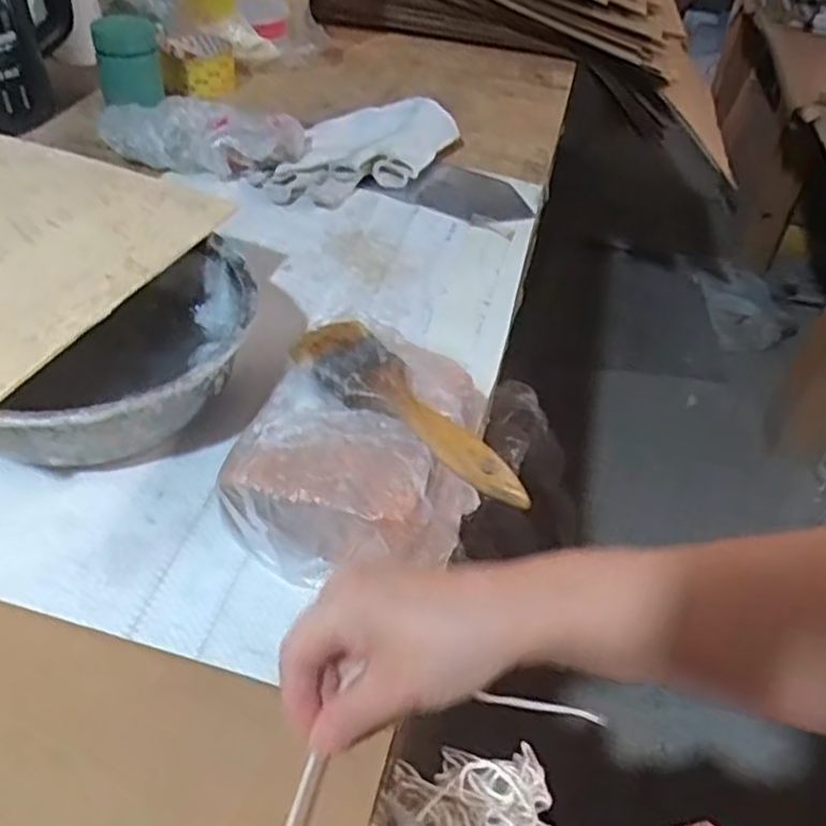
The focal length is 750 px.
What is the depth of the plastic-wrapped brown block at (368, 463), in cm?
46.2
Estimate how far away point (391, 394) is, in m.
0.427
